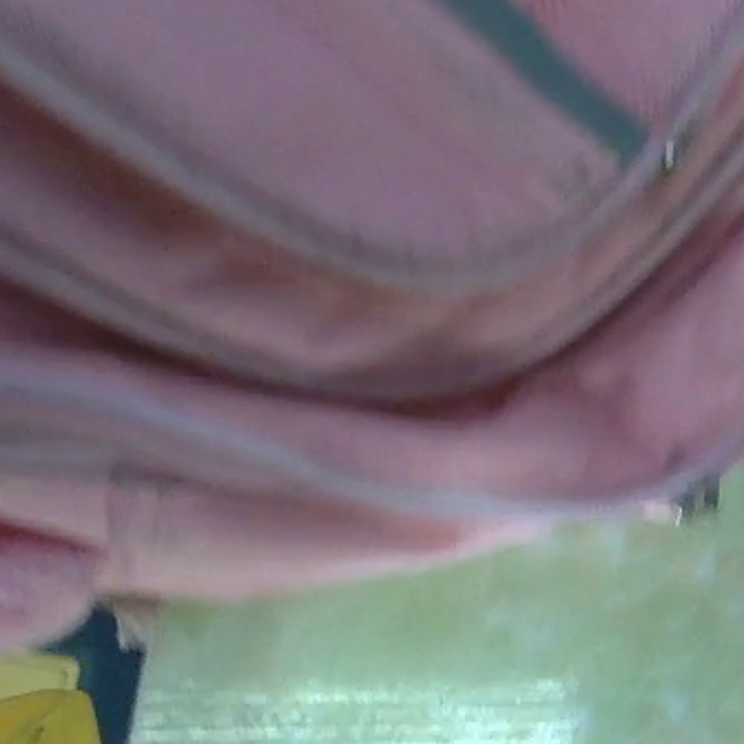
How far forward along the gripper's axis does the pink bag at (x=222, y=240) sit relative to the gripper's fingertips? No need to be exact.
6 cm

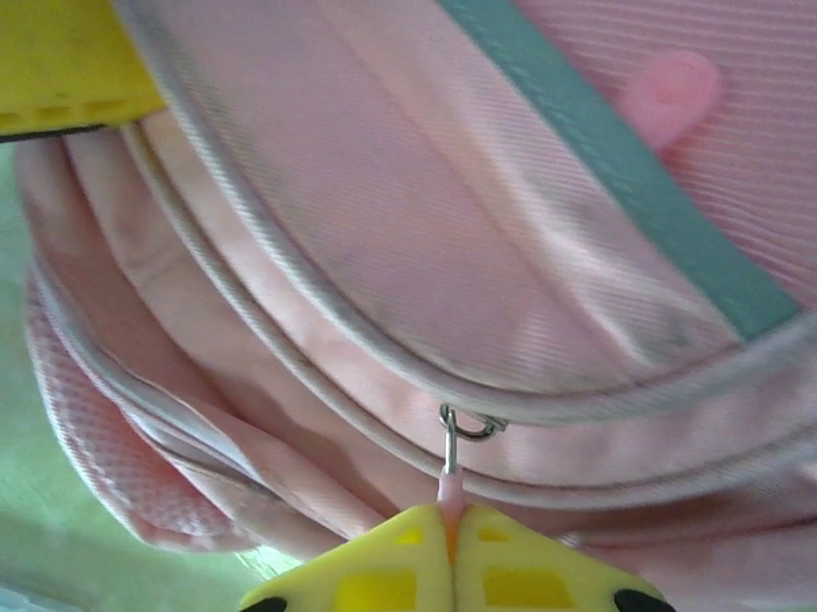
How far forward along the gripper's axis does the bag at (x=575, y=223) sit relative to the gripper's fingertips? No need to be exact.
2 cm

